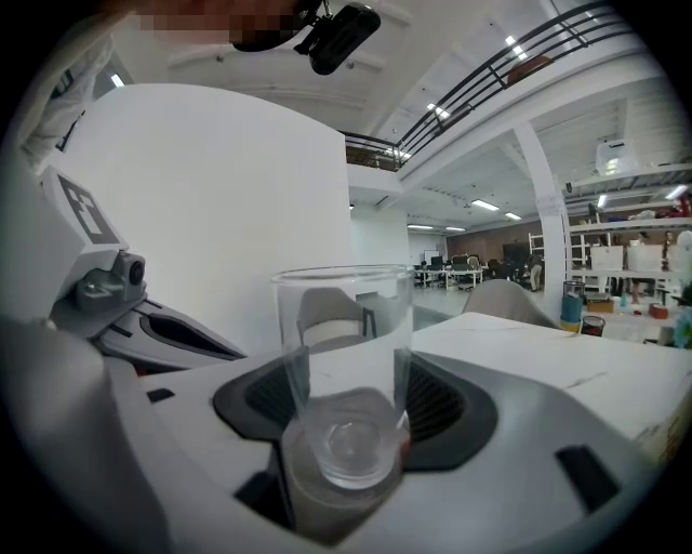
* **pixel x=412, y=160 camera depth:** 2.55 meters
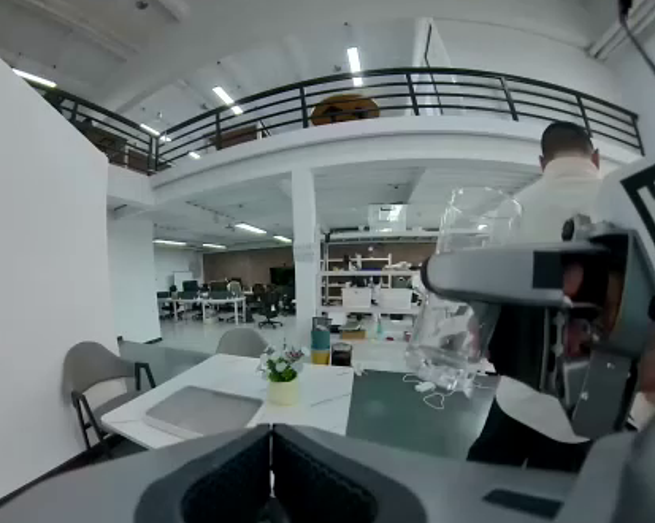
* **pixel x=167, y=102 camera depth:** 4.94 meters
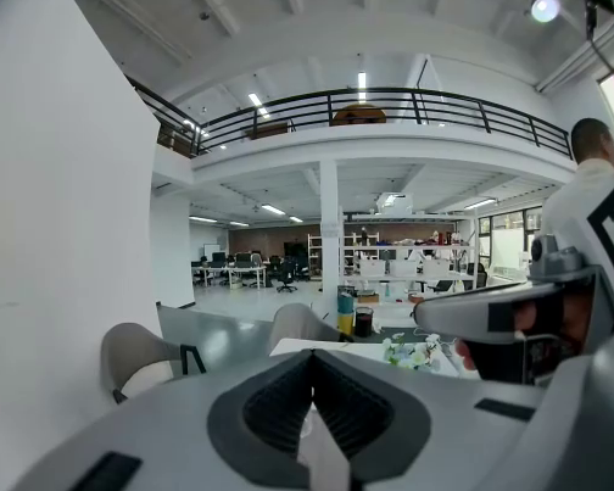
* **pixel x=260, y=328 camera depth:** 2.68 meters
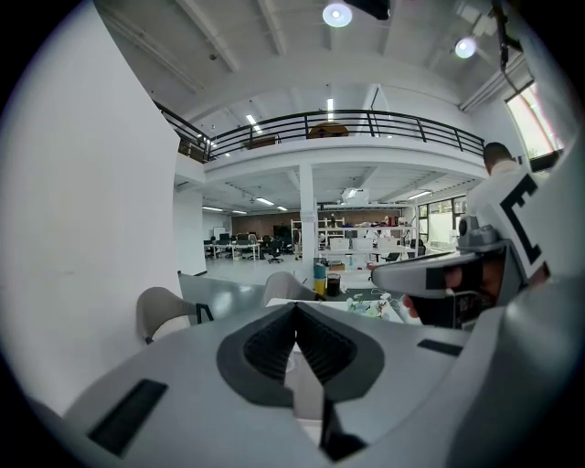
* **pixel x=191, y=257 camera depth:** 3.80 meters
